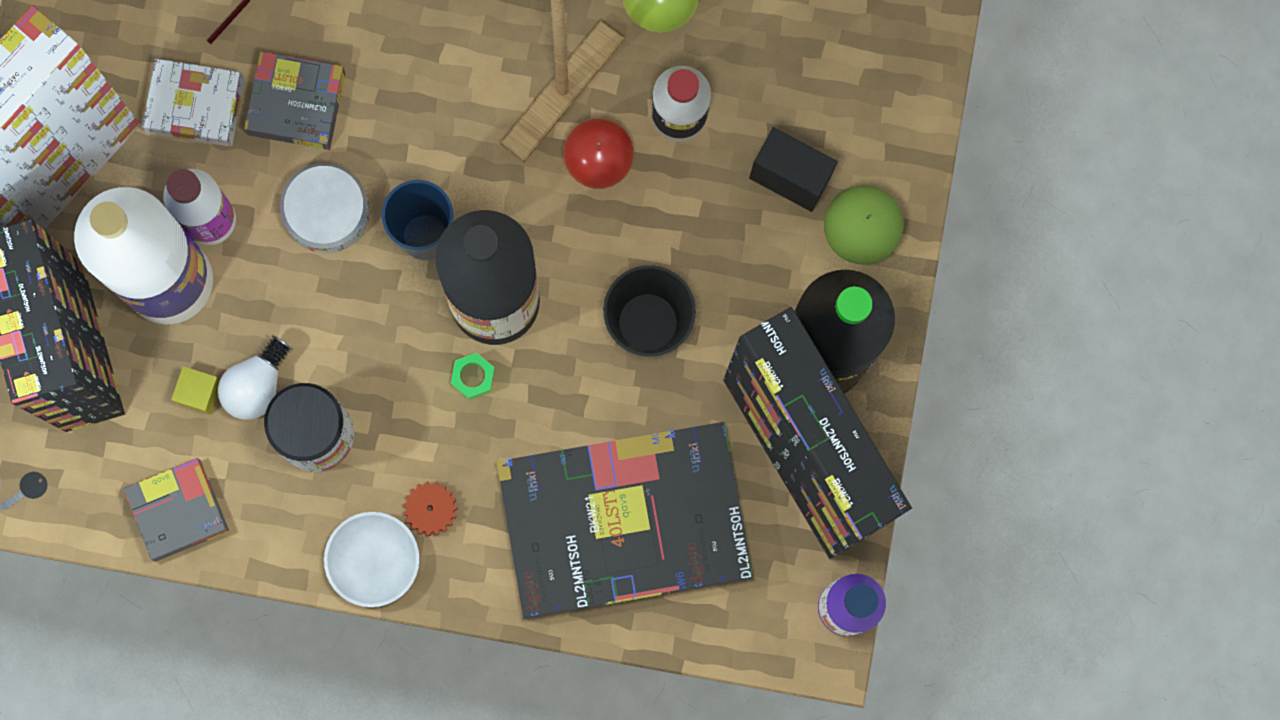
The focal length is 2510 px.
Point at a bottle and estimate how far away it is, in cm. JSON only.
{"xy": [680, 103], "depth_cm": 239.0}
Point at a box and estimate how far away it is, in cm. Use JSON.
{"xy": [176, 509], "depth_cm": 240.6}
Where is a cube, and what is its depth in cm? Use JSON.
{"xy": [196, 390], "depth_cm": 241.6}
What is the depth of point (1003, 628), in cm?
320.0
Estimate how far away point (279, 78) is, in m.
2.466
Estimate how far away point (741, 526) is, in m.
2.414
